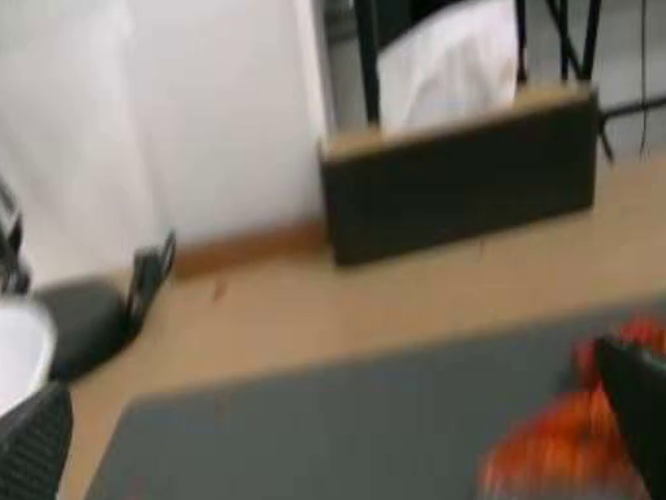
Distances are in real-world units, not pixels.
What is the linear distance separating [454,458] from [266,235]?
339 millimetres

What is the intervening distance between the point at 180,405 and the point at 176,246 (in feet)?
0.752

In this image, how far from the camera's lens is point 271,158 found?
24.10 inches

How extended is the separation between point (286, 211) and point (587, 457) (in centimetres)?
38.8

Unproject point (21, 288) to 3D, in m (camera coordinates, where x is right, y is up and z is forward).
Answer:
(-0.265, -0.025, 0.519)

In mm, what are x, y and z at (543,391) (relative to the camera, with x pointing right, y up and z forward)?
(118, -61, 364)

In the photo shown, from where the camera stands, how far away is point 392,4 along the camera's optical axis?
2.502 feet

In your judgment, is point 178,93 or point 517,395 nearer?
point 517,395

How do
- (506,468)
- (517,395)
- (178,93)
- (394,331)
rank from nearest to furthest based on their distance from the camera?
1. (506,468)
2. (517,395)
3. (394,331)
4. (178,93)

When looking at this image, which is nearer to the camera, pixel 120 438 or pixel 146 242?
pixel 120 438

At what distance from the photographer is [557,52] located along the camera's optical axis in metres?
2.185

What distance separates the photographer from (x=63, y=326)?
0.509m

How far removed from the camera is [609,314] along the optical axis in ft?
1.379

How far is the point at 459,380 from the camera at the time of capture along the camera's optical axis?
0.386 metres

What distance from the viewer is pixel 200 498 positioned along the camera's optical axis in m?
0.338

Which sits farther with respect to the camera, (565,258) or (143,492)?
(565,258)

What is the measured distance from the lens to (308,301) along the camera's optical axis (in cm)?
52.0

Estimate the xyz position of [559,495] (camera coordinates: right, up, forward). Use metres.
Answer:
(0.100, -0.082, 0.281)

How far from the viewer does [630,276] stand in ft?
1.509

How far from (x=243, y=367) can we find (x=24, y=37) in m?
0.370

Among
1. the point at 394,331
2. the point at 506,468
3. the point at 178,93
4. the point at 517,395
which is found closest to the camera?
the point at 506,468

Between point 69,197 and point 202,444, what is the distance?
0.364 m

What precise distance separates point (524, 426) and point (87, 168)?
0.490m
